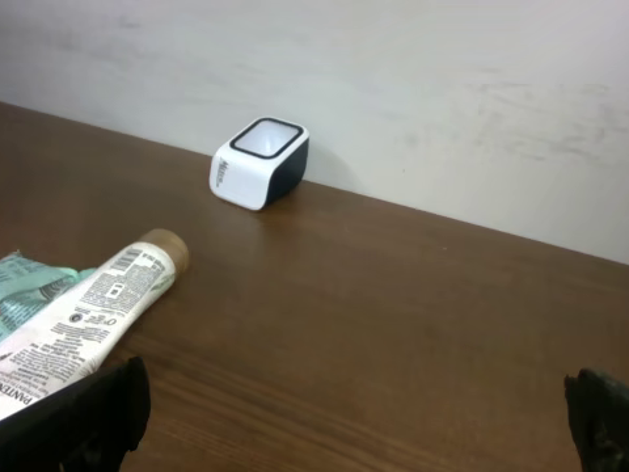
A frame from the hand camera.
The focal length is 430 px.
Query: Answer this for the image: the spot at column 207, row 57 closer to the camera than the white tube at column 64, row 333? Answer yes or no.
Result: no
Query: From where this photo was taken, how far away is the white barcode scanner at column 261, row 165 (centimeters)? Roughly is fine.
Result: Maybe 53 centimeters.
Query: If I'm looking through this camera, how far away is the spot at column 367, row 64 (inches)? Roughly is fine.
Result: Looks like 22 inches.
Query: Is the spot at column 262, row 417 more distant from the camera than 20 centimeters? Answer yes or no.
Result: yes
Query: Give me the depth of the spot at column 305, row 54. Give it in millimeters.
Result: Somewhere near 590 millimeters.
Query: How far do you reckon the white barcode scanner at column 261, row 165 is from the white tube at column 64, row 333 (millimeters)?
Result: Approximately 303 millimeters.
